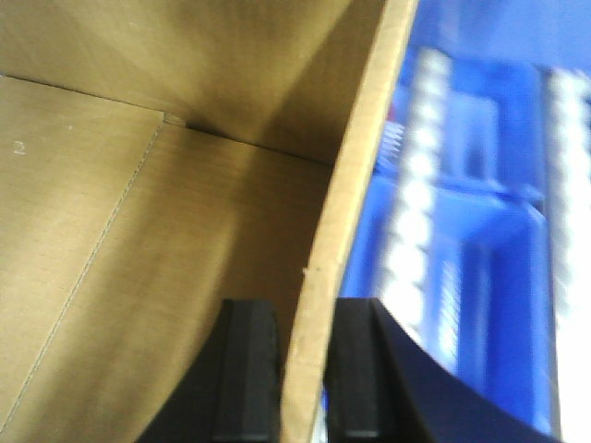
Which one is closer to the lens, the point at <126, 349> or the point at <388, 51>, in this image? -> point at <388, 51>
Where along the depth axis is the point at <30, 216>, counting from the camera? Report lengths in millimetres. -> 305
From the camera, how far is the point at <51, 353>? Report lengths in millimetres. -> 272
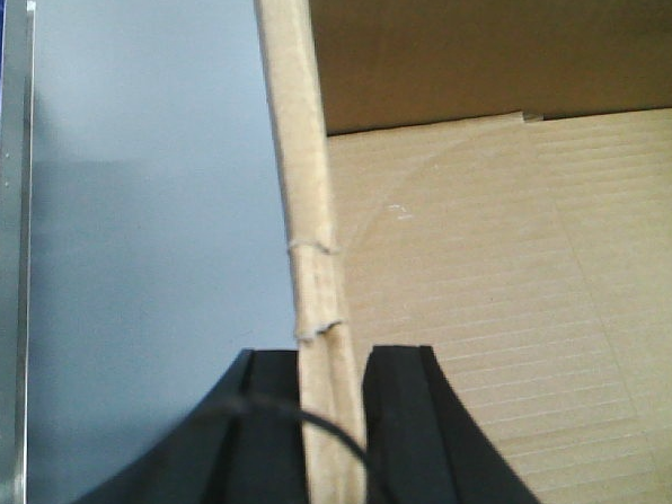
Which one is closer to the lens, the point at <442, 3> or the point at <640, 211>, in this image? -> point at <442, 3>
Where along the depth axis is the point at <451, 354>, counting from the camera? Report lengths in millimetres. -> 291
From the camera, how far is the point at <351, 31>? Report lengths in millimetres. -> 249
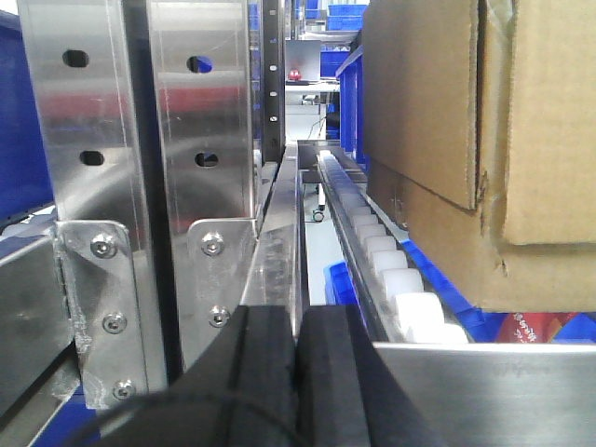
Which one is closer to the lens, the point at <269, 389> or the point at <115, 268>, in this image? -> point at <269, 389>
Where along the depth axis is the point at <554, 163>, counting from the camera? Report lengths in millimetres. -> 204
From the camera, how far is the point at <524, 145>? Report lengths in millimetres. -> 203
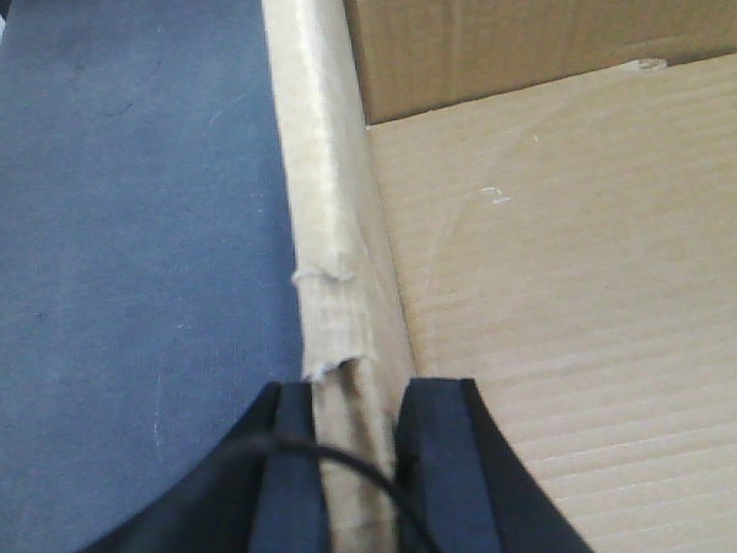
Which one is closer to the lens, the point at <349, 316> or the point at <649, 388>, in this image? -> point at <349, 316>
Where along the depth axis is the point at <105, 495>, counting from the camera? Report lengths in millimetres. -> 445
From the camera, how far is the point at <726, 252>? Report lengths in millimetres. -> 292
